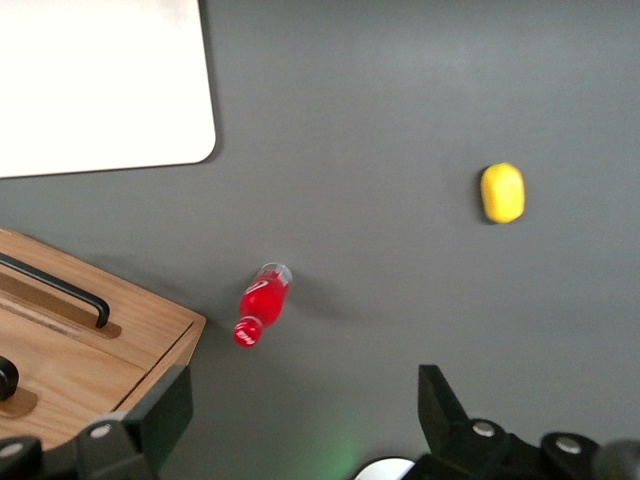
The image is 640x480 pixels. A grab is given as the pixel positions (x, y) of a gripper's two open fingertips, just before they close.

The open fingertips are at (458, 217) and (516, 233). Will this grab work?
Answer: No

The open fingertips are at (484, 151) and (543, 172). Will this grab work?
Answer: No

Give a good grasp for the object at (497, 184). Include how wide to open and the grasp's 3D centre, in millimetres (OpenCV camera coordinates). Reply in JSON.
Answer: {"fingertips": [[468, 205], [527, 176]], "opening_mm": 90, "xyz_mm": [245, -70, 541]}

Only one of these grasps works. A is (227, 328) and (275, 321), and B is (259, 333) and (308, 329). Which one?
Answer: A

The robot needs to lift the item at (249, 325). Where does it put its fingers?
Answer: [[230, 316], [271, 333]]

